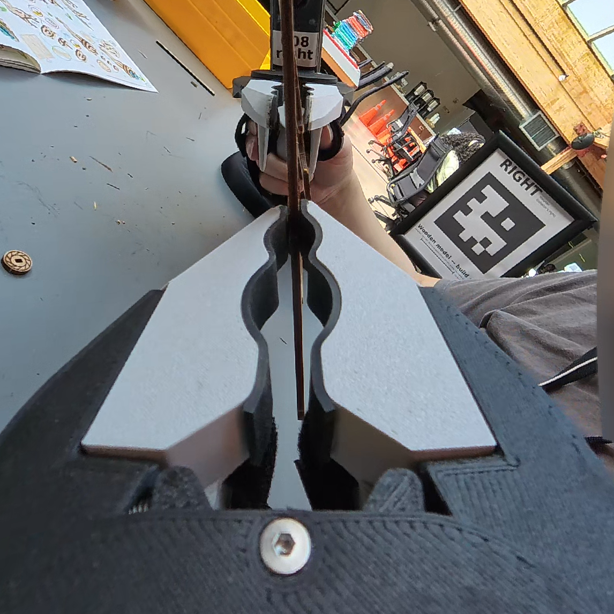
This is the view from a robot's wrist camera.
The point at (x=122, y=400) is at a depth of 7.4cm.
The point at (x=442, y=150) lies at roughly 345.9cm from the camera.
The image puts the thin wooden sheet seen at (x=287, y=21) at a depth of 11.1cm.
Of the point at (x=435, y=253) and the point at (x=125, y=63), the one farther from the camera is the point at (x=435, y=253).
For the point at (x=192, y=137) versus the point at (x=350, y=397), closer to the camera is the point at (x=350, y=397).
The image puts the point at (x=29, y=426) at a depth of 7.0cm.
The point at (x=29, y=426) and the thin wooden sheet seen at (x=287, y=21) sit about 11.4cm from each other.
